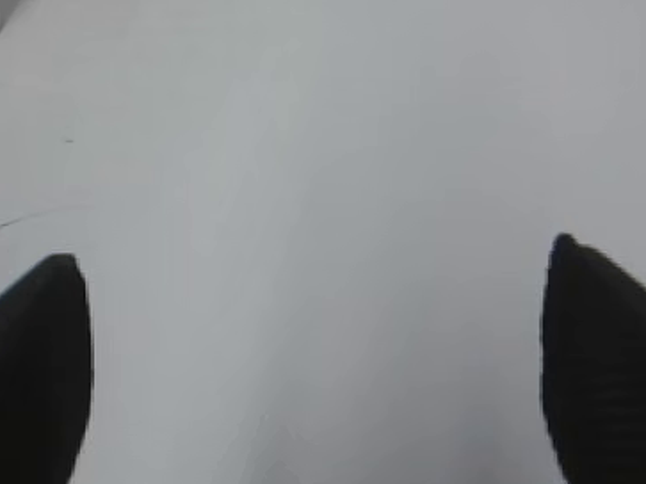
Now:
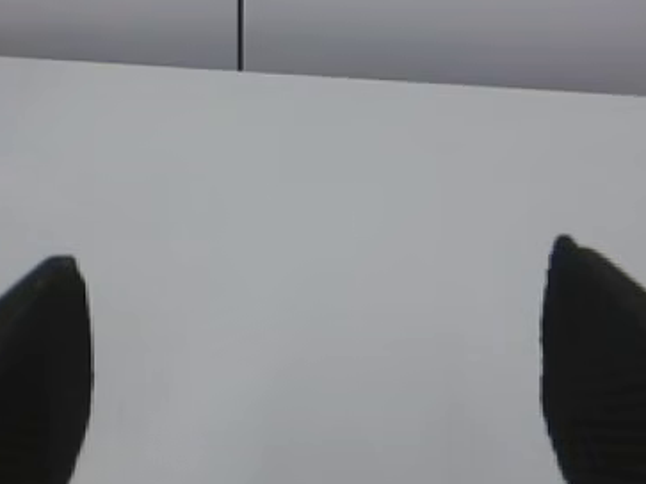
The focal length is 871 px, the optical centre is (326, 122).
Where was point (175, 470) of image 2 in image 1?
[271, 26]
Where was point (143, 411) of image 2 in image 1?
out of view
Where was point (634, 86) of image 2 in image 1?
out of view
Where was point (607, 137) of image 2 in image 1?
out of view
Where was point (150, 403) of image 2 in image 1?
out of view
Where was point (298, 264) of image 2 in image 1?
out of view
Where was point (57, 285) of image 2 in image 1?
on the gripper
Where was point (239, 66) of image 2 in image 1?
out of view
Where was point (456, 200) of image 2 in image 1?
out of view
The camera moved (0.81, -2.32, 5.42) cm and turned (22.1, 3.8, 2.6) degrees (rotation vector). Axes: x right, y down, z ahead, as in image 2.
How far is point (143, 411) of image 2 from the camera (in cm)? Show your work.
Match in image 1: out of view, so can't triangulate
Depth ≈ 38.8 cm
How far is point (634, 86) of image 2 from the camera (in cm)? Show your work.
Match in image 1: out of view, so can't triangulate
Depth ≈ 72.1 cm
